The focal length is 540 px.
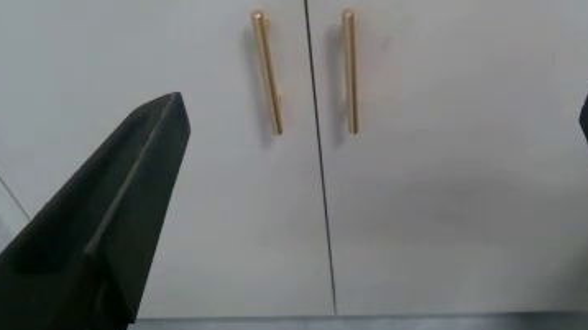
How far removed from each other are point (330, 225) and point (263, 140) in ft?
0.57

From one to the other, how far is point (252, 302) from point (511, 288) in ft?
1.31

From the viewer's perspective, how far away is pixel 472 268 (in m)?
0.77

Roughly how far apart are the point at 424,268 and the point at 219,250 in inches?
11.50

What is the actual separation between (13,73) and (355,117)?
33.6 cm

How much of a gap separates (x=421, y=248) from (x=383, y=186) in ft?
0.48

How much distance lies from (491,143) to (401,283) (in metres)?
0.30

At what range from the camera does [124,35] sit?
19.58 inches

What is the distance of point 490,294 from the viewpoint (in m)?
0.82

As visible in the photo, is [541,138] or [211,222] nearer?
[541,138]

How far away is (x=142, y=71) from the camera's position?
52.8 cm

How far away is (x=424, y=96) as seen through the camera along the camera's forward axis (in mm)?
531

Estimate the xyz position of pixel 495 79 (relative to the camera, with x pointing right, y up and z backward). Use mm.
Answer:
(199, 85, -512)

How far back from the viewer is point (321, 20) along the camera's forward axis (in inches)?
18.57

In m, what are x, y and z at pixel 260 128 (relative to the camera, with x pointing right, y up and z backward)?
(-0.036, 0.040, -0.580)

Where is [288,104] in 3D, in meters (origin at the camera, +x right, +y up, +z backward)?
(-0.006, 0.063, -0.550)

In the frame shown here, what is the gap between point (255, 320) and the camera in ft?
3.26

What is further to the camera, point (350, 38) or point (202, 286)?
point (202, 286)

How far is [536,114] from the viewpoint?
54.3 centimetres

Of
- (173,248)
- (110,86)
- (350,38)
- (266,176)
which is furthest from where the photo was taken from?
(173,248)

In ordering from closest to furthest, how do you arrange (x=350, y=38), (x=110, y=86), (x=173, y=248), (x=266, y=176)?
1. (x=350, y=38)
2. (x=110, y=86)
3. (x=266, y=176)
4. (x=173, y=248)

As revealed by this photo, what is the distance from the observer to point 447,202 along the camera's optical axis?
2.163 feet

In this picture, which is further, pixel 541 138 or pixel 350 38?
pixel 541 138
